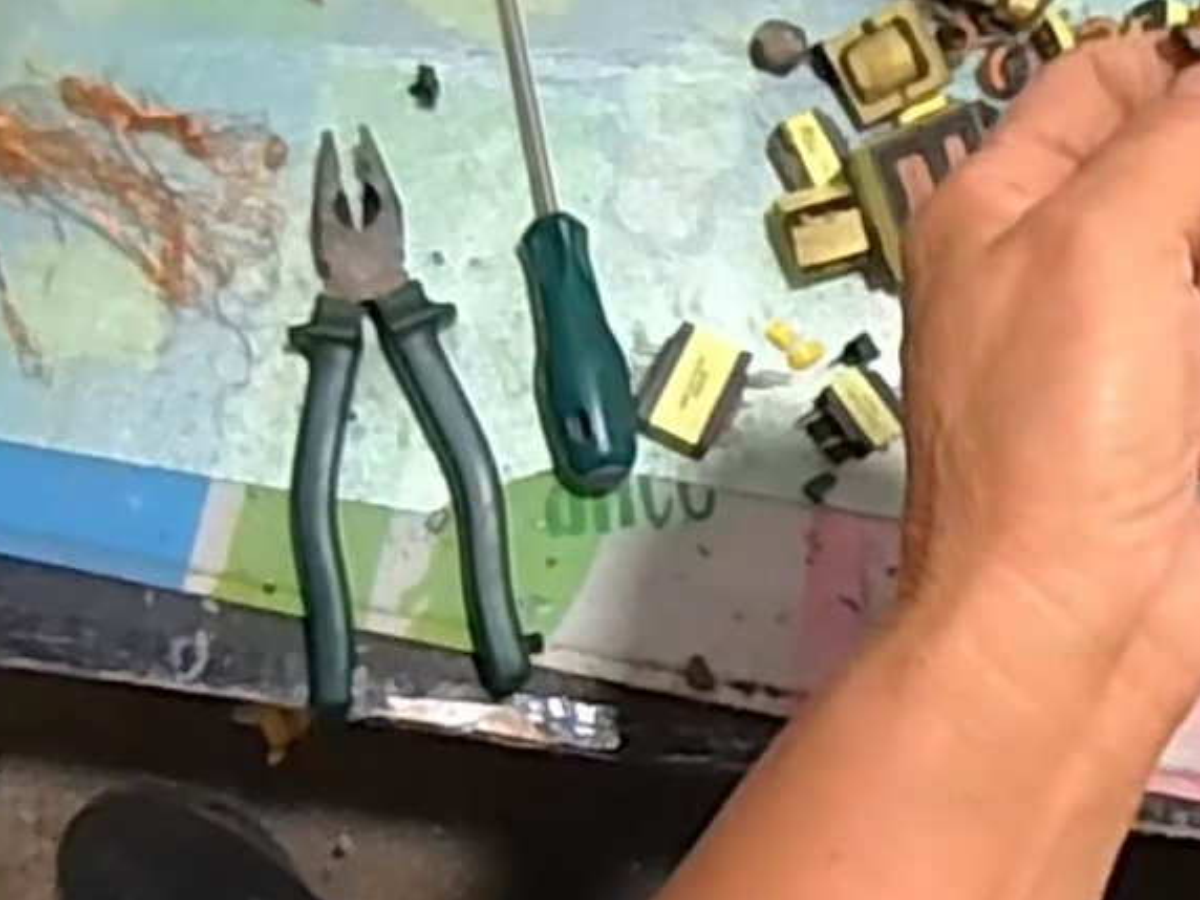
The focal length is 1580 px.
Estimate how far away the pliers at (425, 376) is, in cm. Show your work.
Edges: (324, 134), (510, 697)
Real size across the view ≈ 20.4 cm
Size in pixels = √((510 - 324)² + (697 - 134)²) = 593 px
Depth = focal length × real size / size in pixels = 1580 × 20.4 / 593 = 54.4 cm
